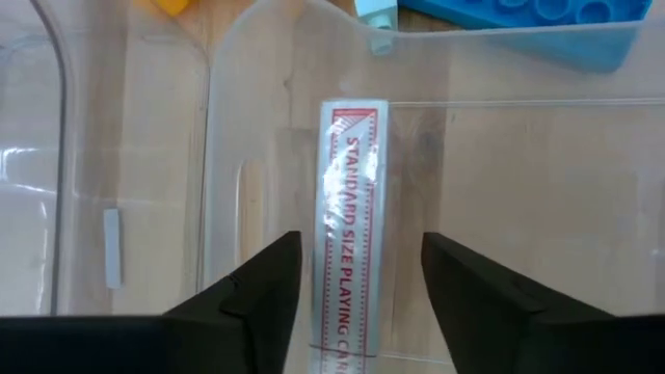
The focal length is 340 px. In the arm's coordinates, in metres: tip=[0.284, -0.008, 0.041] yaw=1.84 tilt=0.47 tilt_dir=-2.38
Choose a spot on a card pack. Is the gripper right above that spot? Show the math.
Card pack: at (351, 208)
Where the gripper would land: (365, 248)
Error right in the image ≈ -0.002 m
Error up in the image ≈ 0.013 m
Image right, in the arm's axes = (cos(yaw), sin(yaw)) = (cos(1.84), sin(1.84)) = (-0.266, 0.964)
Image up, in the arm's axes = (-sin(yaw), cos(yaw)) = (-0.964, -0.266)
Move = error right × image right + error up × image up = -0.002 × (-0.266, 0.964) + 0.013 × (-0.964, -0.266) = (-0.012, -0.005) m
New position = tip + move = (0.284, -0.008) + (-0.012, -0.005) = (0.272, -0.013) m
Distance to move = √((-0.012)² + (-0.005)²) = 0.013 m
Lined up (within 0.02 m)? 0.013 < 0.02, so yes
